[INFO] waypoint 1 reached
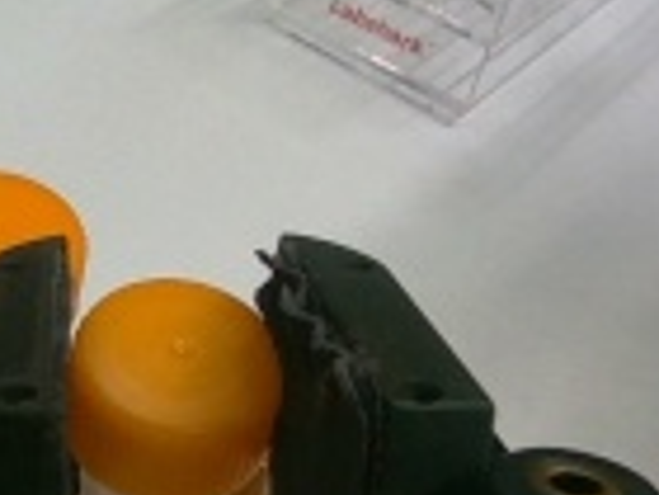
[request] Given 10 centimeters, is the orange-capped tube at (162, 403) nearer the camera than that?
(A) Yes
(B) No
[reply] (A)
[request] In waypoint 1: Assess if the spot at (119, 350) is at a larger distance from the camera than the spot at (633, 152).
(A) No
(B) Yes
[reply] (A)
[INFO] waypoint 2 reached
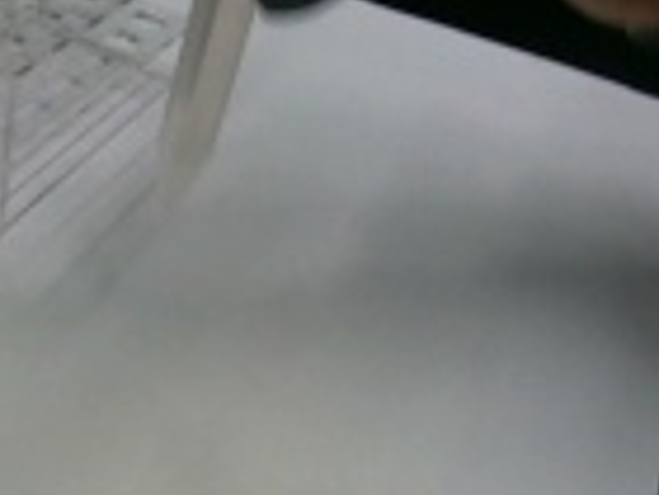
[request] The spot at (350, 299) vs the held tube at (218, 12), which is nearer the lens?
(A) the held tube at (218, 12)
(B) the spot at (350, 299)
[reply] (A)
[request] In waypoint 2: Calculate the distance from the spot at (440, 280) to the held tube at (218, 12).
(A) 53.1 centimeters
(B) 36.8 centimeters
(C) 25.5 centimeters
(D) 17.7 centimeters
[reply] (D)
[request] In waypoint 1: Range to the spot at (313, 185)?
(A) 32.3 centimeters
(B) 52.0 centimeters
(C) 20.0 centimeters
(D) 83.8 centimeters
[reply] (A)
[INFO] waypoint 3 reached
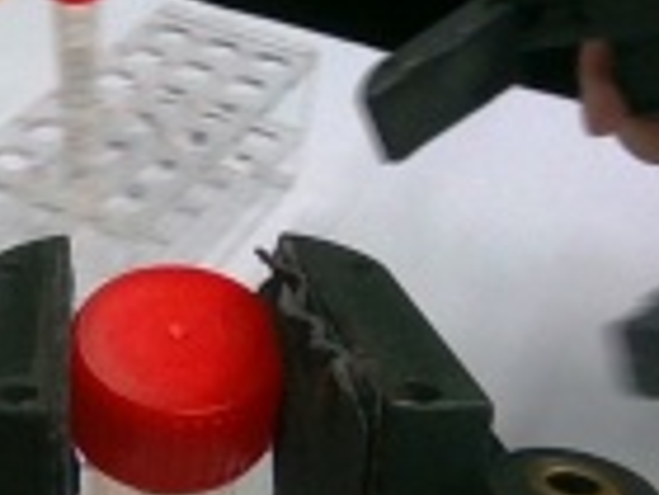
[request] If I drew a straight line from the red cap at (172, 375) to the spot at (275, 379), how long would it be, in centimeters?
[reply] 1.0 centimeters
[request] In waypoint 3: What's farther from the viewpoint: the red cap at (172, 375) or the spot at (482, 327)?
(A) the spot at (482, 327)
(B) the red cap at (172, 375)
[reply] (A)
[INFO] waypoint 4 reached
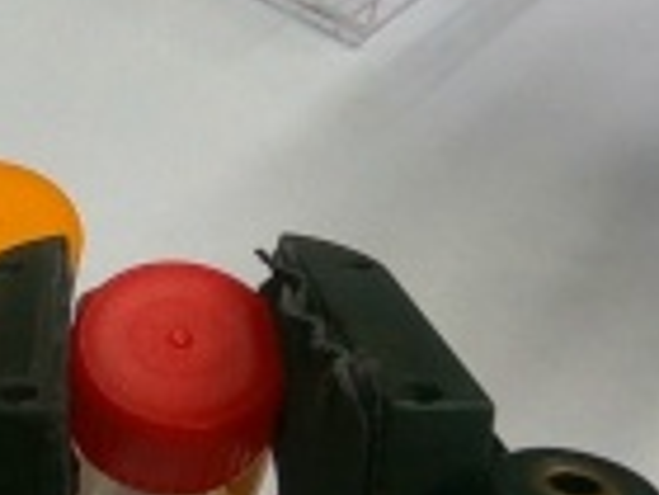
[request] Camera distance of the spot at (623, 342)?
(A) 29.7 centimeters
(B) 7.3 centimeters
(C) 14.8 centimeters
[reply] (A)
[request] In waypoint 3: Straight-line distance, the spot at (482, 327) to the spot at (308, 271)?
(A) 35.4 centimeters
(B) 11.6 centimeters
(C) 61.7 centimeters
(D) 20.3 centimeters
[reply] (A)
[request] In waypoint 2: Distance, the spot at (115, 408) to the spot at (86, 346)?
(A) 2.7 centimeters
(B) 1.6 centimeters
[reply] (A)
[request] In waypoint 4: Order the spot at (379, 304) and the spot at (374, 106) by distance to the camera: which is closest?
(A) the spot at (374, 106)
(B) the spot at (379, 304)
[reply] (B)
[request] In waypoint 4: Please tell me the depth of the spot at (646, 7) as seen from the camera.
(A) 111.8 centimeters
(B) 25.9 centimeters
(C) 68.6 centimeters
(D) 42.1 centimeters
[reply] (D)
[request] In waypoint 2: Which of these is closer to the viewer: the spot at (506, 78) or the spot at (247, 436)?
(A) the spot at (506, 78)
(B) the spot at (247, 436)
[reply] (B)
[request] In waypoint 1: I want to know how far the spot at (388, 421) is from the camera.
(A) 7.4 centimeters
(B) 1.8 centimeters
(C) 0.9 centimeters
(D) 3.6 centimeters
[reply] (A)
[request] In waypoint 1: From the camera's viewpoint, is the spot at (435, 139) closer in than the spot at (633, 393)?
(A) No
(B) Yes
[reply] (A)
